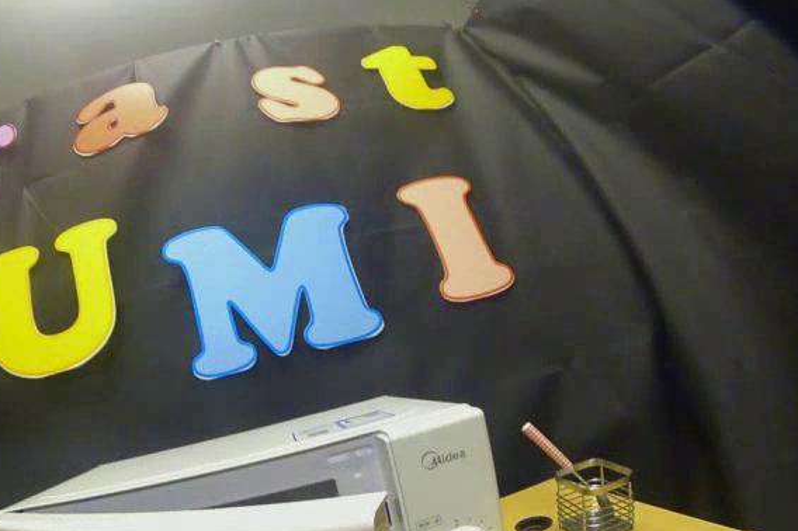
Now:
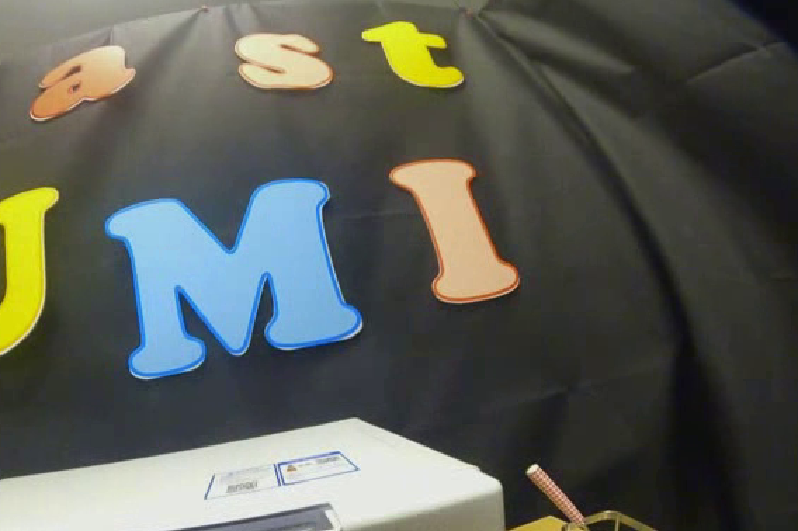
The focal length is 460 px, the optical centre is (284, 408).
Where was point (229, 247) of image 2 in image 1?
[269, 266]
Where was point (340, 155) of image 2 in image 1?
[354, 179]
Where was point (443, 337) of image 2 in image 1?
[453, 331]
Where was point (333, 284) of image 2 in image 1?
[358, 291]
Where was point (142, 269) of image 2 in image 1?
[197, 287]
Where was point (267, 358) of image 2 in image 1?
[308, 357]
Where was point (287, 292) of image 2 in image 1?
[320, 301]
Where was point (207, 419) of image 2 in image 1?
[263, 409]
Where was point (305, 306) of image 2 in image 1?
[336, 312]
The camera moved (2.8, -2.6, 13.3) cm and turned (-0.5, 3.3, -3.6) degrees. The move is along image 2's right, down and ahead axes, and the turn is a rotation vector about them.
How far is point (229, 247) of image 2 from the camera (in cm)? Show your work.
Same point in image 1: (269, 266)
Lens distortion: too large to triangulate
Depth by eye ≈ 61.7 cm
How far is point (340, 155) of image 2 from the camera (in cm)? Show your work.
Same point in image 1: (354, 179)
Lens distortion: too large to triangulate
Depth by eye ≈ 61.6 cm
